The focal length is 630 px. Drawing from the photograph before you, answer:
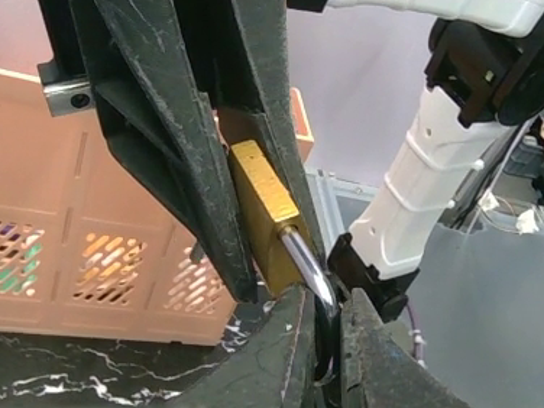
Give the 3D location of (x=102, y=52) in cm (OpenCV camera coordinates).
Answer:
(-4.7, -4.2, 18.2)

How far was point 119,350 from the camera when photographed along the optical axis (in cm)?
61.4

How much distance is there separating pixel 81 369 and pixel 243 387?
548 millimetres

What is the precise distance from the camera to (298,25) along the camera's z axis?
775 millimetres

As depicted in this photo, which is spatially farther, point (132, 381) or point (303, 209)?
point (132, 381)

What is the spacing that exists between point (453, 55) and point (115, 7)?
0.361 metres

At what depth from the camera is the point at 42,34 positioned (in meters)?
0.740

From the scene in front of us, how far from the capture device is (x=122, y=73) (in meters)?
0.185

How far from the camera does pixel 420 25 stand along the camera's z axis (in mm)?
793

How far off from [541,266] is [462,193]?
18.7 centimetres

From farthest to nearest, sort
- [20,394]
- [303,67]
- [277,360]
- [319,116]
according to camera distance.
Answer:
1. [319,116]
2. [303,67]
3. [20,394]
4. [277,360]

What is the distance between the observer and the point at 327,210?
0.879 metres

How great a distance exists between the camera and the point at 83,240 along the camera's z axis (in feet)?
1.733

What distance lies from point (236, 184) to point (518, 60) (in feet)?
1.073

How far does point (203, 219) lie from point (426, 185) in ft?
1.278

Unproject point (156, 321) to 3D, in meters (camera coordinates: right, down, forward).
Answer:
(-0.109, 0.114, 0.615)

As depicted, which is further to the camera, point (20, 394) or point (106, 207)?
point (20, 394)

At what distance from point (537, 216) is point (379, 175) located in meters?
0.328

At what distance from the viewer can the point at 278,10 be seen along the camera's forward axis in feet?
0.547

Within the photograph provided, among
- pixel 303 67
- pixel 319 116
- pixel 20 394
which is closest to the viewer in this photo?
pixel 20 394

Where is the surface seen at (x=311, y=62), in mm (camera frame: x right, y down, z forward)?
(53, -182, 813)

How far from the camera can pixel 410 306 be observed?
78.6 cm

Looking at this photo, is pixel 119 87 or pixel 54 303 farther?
pixel 54 303
